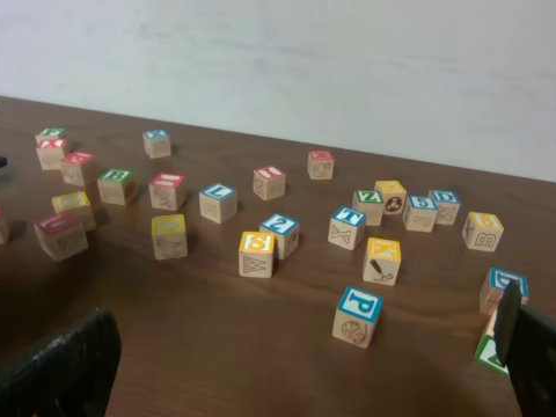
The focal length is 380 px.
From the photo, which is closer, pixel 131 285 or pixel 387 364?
pixel 387 364

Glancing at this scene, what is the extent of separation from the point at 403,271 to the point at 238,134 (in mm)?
382

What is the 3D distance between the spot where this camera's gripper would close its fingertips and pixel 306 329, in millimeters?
219

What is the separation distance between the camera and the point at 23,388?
0.219 ft

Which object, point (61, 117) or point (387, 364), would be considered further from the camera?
point (61, 117)

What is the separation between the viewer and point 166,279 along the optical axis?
0.35 m

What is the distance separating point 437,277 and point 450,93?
0.995 feet

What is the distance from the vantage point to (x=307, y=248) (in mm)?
392

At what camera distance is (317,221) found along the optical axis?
0.43 meters

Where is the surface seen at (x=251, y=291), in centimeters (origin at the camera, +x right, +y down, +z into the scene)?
(-2.2, 7.4, 33.8)

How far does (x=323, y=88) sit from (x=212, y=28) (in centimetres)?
19.1

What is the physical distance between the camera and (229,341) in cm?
29.4

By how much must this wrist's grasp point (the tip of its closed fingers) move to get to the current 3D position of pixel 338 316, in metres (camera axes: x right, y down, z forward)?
(0.040, 0.048, 0.191)

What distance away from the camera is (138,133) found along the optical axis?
0.62m

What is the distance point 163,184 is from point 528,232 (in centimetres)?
43.5

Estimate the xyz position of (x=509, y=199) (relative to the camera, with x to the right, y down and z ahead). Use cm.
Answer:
(32.2, -1.2, 49.8)

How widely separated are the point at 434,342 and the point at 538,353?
244 mm

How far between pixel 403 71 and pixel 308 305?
0.38 metres

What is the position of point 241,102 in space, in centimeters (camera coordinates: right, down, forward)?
(-5.8, -17.4, 62.2)

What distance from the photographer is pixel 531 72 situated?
0.49 m

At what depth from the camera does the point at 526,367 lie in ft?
0.27

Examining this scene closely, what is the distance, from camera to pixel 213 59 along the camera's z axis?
59.9 cm

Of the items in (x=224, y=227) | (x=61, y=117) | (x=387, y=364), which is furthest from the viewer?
(x=61, y=117)

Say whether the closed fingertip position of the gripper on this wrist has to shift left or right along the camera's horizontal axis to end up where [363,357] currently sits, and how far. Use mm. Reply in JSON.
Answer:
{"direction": "right", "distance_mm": 58}

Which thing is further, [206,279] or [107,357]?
[206,279]

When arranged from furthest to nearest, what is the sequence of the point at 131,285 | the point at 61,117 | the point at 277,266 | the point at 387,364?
the point at 61,117, the point at 277,266, the point at 131,285, the point at 387,364

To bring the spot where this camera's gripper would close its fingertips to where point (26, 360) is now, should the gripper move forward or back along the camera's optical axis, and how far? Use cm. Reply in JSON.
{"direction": "back", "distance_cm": 2.3}
